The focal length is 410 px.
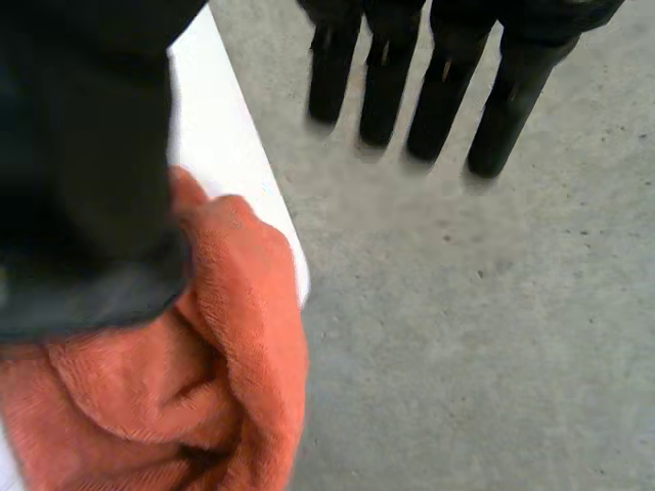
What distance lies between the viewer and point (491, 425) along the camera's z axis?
27.39 inches

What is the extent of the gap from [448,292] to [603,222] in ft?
0.737

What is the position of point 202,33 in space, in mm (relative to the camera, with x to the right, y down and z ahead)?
(-143, -245, 469)

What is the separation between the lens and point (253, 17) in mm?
517

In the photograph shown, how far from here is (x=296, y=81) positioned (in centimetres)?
53.6

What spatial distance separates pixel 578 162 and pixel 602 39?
0.142 meters

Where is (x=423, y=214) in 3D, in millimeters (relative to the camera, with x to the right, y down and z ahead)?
(141, -39, 572)

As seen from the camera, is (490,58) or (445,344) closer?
(490,58)

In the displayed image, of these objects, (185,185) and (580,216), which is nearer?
(185,185)

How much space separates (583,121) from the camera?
1.627ft

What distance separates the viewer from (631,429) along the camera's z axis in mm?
648

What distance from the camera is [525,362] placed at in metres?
0.635

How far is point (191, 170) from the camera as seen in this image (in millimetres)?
361

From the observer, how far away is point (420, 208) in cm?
57.0

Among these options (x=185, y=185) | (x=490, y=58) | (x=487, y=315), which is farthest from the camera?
(x=487, y=315)

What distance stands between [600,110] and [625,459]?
583 mm

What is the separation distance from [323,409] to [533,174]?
538 mm

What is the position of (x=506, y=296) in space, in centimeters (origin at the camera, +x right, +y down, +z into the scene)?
(27.1, 8.0, 59.8)

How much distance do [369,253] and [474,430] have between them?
38.4cm

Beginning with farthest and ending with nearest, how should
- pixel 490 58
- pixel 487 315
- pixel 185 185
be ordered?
1. pixel 487 315
2. pixel 490 58
3. pixel 185 185

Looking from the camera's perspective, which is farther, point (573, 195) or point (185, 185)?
point (573, 195)

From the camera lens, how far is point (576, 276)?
56.8 cm

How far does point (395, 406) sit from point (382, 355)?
115 mm
